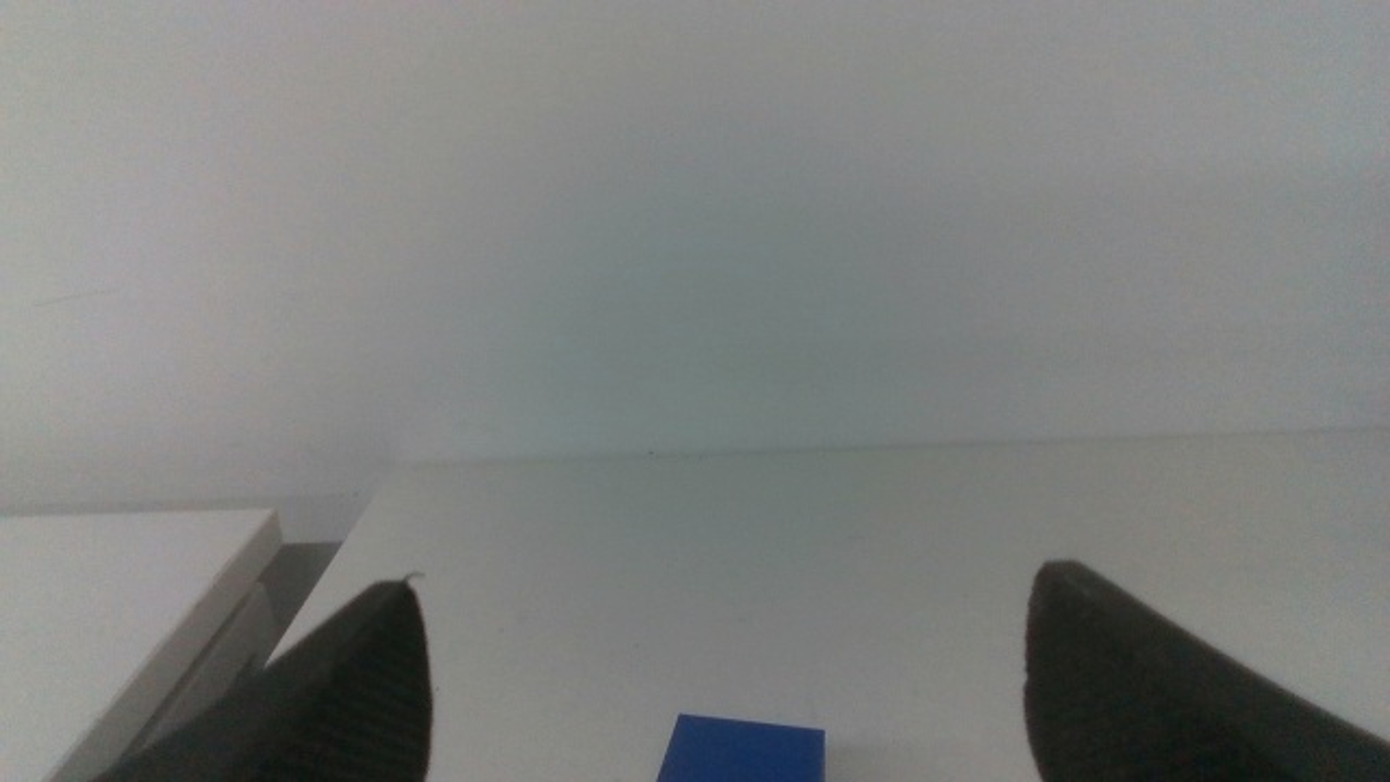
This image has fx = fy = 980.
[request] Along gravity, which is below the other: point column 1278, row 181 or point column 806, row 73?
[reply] point column 1278, row 181
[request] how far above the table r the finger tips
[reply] approx. 8.1 in
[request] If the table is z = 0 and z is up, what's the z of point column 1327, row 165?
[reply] approx. 6.7 in
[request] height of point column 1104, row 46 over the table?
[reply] approx. 9.5 in
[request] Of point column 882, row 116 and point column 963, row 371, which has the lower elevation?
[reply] point column 963, row 371
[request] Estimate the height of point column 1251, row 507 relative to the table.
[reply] approx. 0.0 in
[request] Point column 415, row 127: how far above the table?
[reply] approx. 8.5 in
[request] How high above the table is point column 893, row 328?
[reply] approx. 3.2 in
